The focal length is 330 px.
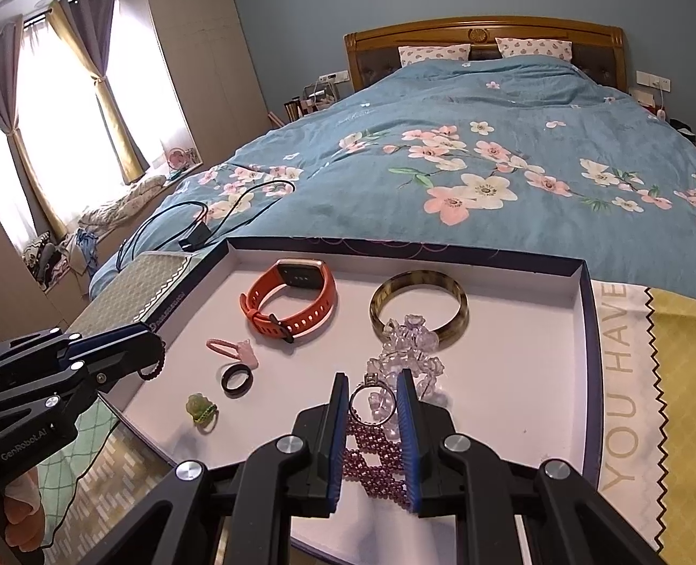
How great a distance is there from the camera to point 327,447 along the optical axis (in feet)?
0.261

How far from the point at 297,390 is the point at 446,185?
38.1 centimetres

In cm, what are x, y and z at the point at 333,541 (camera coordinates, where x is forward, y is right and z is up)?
(11.4, -0.9, -11.5)

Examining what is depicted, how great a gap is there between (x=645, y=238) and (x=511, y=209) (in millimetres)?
205

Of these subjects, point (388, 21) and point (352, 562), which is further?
point (388, 21)

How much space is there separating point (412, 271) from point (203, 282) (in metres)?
0.185

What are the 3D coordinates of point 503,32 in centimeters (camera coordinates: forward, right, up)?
(134.5, 85.9, 148.1)

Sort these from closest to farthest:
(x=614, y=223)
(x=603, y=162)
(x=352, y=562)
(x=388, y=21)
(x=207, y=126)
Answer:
(x=352, y=562)
(x=614, y=223)
(x=603, y=162)
(x=388, y=21)
(x=207, y=126)

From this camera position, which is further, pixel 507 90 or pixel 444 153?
pixel 507 90

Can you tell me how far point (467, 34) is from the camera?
1470 mm

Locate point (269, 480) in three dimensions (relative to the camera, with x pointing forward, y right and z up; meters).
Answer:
(0.064, -0.019, -0.045)

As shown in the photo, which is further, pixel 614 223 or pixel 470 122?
pixel 470 122

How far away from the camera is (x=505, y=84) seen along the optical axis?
121.2 cm

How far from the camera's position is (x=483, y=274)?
20.2 centimetres

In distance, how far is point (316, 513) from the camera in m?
0.064

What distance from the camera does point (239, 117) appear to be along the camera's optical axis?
238.6 centimetres

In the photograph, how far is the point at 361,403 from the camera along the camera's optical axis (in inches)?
6.63

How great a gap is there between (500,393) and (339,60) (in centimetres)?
256.4

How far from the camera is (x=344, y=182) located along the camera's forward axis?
523mm

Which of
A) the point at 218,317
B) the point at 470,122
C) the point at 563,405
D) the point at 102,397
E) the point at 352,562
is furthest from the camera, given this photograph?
the point at 470,122

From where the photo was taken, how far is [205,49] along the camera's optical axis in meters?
1.912

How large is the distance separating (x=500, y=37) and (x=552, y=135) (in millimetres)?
1304

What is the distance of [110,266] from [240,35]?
2460 mm
